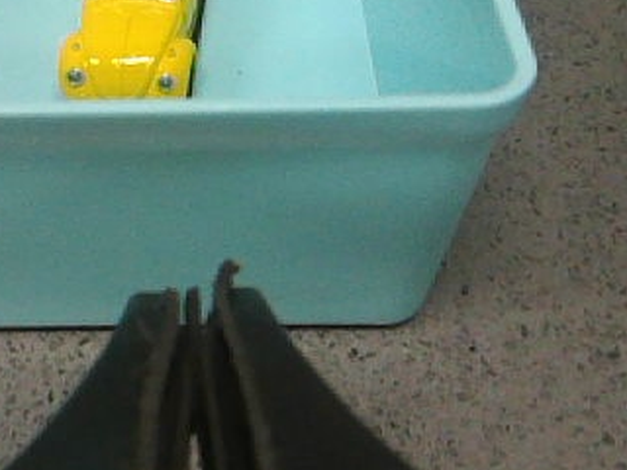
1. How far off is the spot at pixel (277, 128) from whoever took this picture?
20.2 cm
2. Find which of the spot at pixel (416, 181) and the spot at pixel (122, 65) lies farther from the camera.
The spot at pixel (122, 65)
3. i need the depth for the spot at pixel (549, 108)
34.7 cm
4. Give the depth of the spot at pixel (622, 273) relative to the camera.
30.6 cm
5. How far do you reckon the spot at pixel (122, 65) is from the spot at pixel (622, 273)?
16.8 cm
